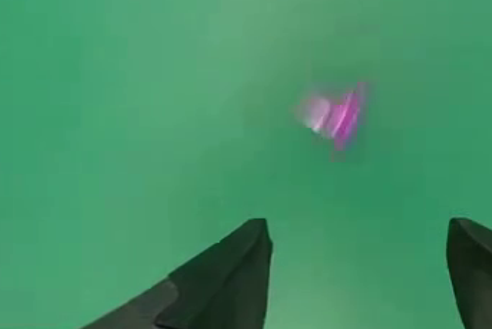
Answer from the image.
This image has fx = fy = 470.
1. How far away along the pointing direction is the tiny purple trinket from the gripper fingertips?
A: 54 millimetres B: 102 millimetres C: 28 millimetres
A
2. Calculate the end-effector-frame translation, excluding approach, that aligns the gripper with the tiny purple trinket. Answer in millimeters.
Left 6 millimetres, up 17 millimetres
